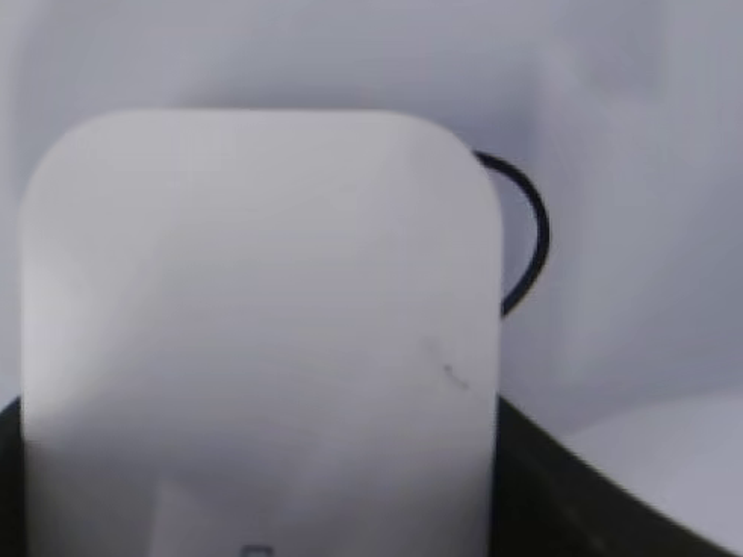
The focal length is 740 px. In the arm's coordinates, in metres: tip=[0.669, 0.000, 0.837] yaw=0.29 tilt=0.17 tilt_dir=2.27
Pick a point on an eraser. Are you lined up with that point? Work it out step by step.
Eraser: pixel (259, 333)
Going straight down, the gripper lands at: (254, 430)
Gap right in the image ≈ 0.002 m
Gap up in the image ≈ 0.023 m
Image right, in the arm's axes = (cos(yaw), sin(yaw)) = (cos(0.29), sin(0.29)) = (0.958, 0.286)
Image up, in the arm's axes = (-sin(yaw), cos(yaw)) = (-0.286, 0.958)
Move = gap right × image right + gap up × image up = 0.002 × (0.958, 0.286) + 0.023 × (-0.286, 0.958) = (-0.005, 0.023) m
New position = tip + move = (0.669, 0.000) + (-0.005, 0.023) = (0.664, 0.023) m
Distance to move = √((-0.005)² + 0.023²) = 0.024 m
Lined up (within 0.02 m)? 0.024 ≥ 0.02, so no
